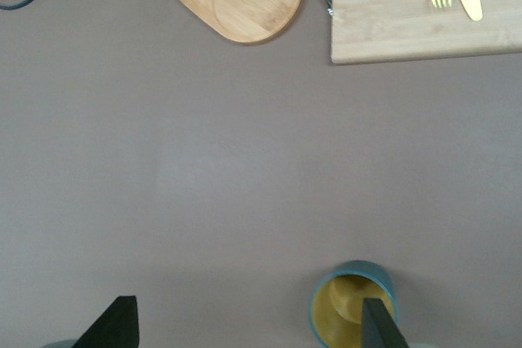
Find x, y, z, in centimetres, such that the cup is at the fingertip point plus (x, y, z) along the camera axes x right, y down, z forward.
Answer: (10.5, 5.7, 27.2)
